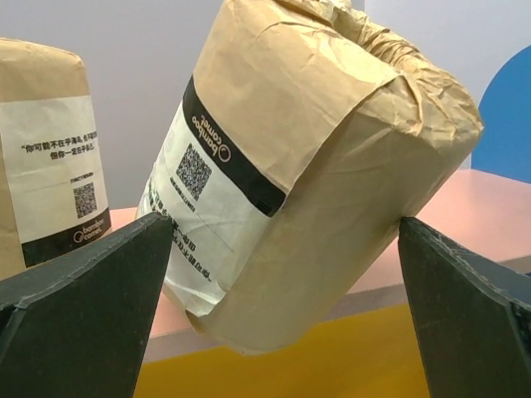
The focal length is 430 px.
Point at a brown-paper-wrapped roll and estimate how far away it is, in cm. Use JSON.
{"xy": [324, 133], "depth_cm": 11.3}
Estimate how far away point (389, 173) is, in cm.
12.2
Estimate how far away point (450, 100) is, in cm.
12.9
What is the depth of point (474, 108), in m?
0.133
